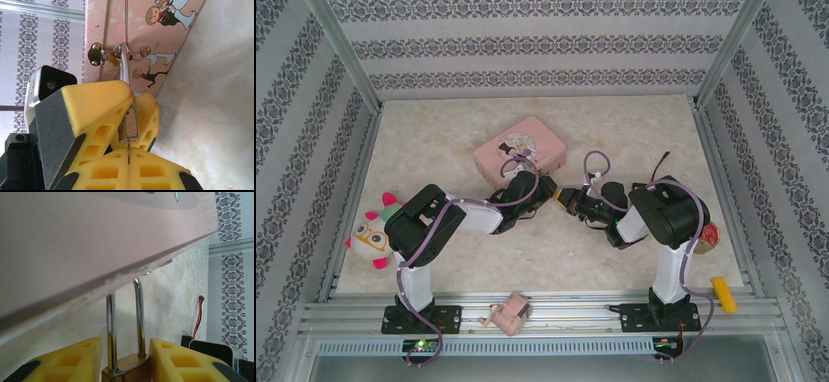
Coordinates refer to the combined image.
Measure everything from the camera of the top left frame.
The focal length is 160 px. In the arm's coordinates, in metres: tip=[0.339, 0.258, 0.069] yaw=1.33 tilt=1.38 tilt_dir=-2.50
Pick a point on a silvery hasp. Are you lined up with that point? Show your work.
Silvery hasp: pixel (97, 53)
Going straight down, the gripper lands at: (128, 155)
Gap right in the picture ≈ -0.029 m
Gap up in the picture ≈ 0.079 m
Picture right, in the arm's axes = (cos(yaw), sin(yaw)) = (cos(1.33), sin(1.33)) = (0.238, 0.971)
Picture up, in the arm's axes = (-sin(yaw), cos(yaw)) = (-0.971, 0.238)
Move = gap right × picture right + gap up × picture up = -0.029 × (0.238, 0.971) + 0.079 × (-0.971, 0.238) = (-0.084, -0.009) m
Target = tip + move = (0.339, 0.258) + (-0.084, -0.009) = (0.255, 0.249) m
Length of the move = √((-0.084)² + (-0.009)²) = 0.084 m
Lined up (within 0.02 m)? 0.084 ≥ 0.02, so no
